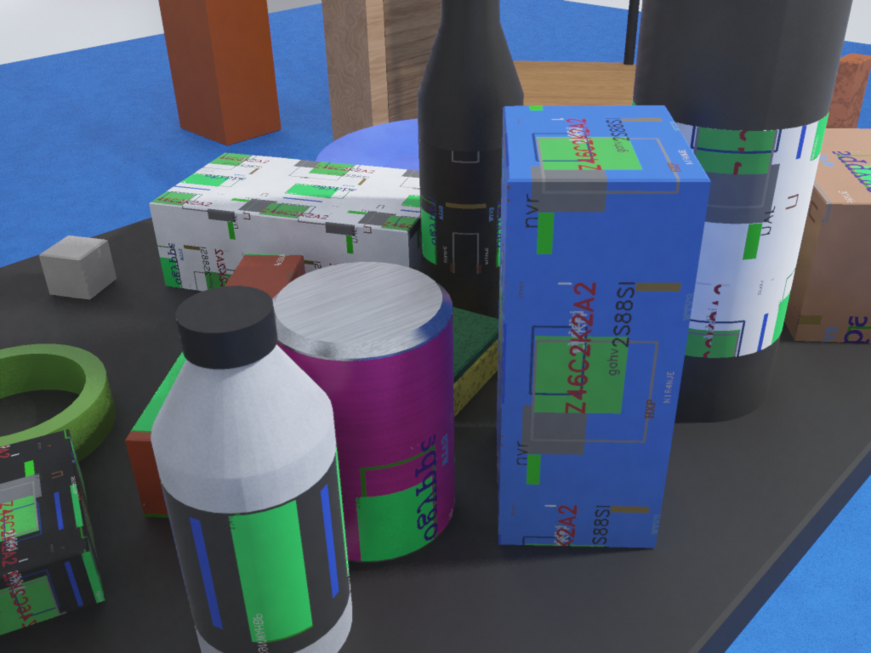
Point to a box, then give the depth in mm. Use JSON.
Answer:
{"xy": [285, 217], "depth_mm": 533}

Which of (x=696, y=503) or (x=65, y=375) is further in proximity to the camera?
(x=65, y=375)

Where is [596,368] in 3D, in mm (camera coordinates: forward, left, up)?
(326, -61, -16)

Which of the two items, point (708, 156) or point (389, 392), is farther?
point (708, 156)

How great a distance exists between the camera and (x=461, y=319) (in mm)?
488

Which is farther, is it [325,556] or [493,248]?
[493,248]

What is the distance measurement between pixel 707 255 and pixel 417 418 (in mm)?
164

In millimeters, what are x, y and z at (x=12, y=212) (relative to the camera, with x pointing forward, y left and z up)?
(2760, 1351, 363)

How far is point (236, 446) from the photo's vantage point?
0.875ft

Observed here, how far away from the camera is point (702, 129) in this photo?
37.4 cm

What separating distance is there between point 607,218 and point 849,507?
4.768ft

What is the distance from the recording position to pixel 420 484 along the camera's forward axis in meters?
0.35

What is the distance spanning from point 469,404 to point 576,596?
13.9cm

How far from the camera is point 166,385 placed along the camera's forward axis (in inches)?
15.97

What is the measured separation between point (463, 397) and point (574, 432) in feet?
0.40

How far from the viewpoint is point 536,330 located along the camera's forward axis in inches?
12.56

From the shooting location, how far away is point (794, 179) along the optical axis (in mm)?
386

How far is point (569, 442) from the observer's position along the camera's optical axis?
34.5 centimetres

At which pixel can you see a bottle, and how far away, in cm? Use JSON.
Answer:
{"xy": [253, 484], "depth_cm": 26.9}
